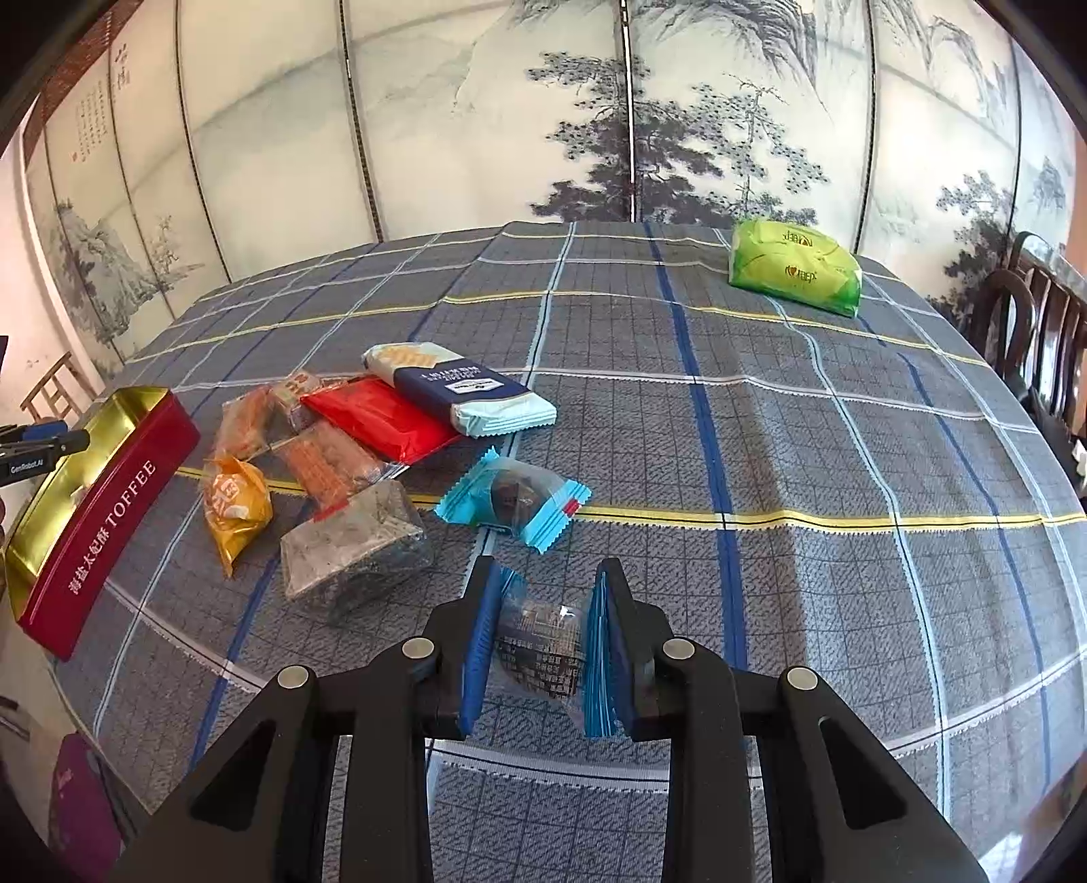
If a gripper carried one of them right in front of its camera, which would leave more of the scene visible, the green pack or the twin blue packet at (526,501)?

The twin blue packet.

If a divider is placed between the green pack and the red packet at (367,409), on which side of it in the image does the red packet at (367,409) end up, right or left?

Left.

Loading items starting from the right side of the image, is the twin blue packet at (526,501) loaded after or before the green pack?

After.

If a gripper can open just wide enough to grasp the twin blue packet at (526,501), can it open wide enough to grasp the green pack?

No.

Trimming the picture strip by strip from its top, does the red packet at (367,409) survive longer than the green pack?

Yes.

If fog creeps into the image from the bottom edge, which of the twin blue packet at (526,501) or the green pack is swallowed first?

The twin blue packet.

